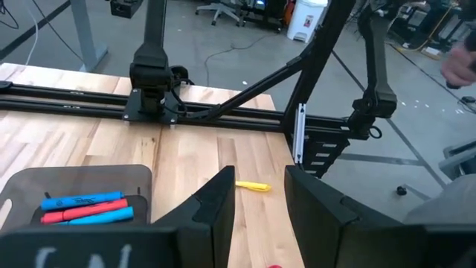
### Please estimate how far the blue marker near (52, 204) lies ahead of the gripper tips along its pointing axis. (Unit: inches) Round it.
9in.

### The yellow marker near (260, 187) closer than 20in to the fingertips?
Yes.

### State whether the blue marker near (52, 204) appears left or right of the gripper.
Left.

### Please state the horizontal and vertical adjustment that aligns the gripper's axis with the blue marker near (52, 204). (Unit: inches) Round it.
Left by 12in and down by 7in.

